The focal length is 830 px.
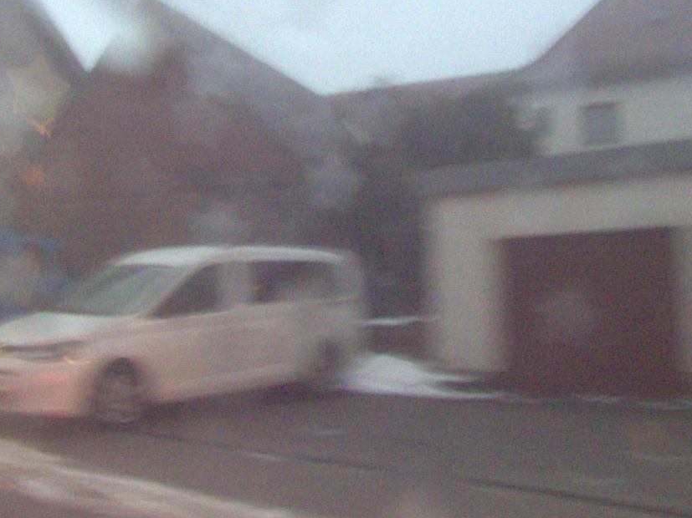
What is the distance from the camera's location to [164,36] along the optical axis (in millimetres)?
1690

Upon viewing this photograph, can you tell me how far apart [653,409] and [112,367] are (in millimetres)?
6000

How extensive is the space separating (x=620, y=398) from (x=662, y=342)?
2.61 feet

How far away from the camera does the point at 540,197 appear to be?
10452 millimetres

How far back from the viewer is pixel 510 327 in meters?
10.8

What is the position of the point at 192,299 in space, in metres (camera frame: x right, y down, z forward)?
(-1.60, 0.41, 8.55)

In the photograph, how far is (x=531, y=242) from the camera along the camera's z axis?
1065 cm

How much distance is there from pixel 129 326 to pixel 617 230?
5.73m

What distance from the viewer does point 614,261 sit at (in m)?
10.2

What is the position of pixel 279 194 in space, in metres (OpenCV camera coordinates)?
(-1.70, -1.59, 20.80)

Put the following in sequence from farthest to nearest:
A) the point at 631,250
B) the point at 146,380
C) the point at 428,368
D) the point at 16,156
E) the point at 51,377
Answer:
the point at 16,156, the point at 428,368, the point at 631,250, the point at 146,380, the point at 51,377

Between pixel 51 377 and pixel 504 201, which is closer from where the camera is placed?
pixel 51 377

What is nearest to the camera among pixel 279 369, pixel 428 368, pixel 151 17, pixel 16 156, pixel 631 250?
pixel 151 17

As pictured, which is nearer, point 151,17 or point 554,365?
point 151,17

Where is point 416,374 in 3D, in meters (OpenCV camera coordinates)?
(0.90, 1.46, 10.95)

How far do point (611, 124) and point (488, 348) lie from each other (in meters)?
14.9

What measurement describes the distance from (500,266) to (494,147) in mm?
4414

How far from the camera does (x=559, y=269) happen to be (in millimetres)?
10527

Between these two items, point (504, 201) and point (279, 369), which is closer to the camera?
point (279, 369)

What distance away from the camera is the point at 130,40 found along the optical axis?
1393mm

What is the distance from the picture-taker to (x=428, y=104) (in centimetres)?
1442

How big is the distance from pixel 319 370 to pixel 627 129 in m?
16.3

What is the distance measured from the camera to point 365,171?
1481cm
